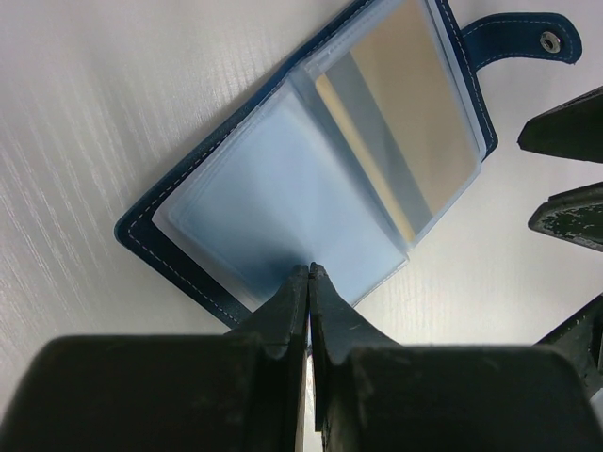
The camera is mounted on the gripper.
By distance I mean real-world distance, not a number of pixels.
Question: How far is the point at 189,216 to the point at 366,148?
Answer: 0.072 m

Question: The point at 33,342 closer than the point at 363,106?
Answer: Yes

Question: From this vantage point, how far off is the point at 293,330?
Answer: 0.082 m

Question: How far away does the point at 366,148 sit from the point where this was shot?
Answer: 0.146 m

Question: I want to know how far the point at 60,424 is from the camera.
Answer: 0.030 m

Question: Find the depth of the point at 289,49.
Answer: 0.130 m

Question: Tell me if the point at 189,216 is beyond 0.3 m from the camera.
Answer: No

